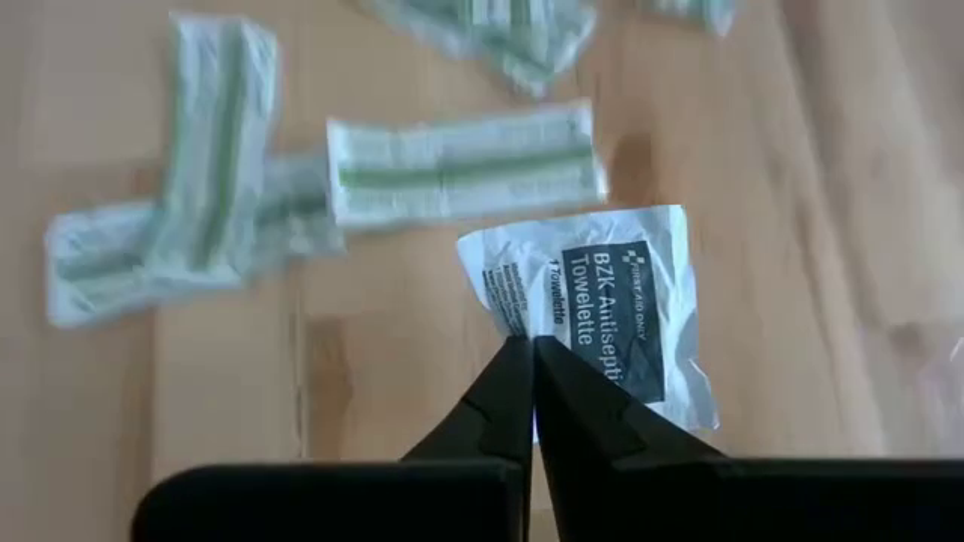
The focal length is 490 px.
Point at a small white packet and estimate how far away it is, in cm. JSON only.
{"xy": [594, 309], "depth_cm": 10.9}
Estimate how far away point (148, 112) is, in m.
0.16
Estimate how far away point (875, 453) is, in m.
0.15
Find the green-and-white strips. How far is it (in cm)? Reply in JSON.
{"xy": [460, 163], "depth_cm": 15.9}
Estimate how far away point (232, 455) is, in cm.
14.1
